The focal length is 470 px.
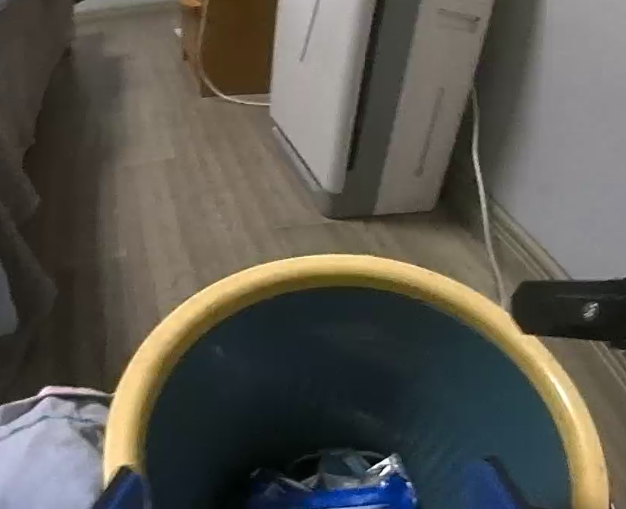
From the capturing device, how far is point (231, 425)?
0.31 meters

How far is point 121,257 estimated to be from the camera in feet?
2.24

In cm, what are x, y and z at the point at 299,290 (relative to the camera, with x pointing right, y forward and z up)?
(-0.8, 29.1, -2.2)

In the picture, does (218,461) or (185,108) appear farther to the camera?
(185,108)

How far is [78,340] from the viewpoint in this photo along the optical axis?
1.803 ft

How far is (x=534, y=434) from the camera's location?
25.2 centimetres

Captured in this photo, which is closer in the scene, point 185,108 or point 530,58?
point 530,58

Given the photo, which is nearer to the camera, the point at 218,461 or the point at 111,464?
the point at 111,464

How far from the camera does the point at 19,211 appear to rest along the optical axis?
0.56 m

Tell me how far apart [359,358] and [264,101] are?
106.0cm

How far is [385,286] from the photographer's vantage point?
0.985 feet

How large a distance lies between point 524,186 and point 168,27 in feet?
6.45

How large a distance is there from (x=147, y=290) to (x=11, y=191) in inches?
9.70

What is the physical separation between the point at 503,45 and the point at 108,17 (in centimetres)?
247.2

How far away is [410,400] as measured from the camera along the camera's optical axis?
349 mm

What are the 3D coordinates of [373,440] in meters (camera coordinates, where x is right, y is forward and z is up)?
(0.054, 0.386, -0.162)

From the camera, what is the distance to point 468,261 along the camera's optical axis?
30.79 inches

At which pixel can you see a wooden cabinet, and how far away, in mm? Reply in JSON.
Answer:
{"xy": [228, 3], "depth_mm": 1091}

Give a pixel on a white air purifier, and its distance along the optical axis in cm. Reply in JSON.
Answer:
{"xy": [378, 56], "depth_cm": 64.9}
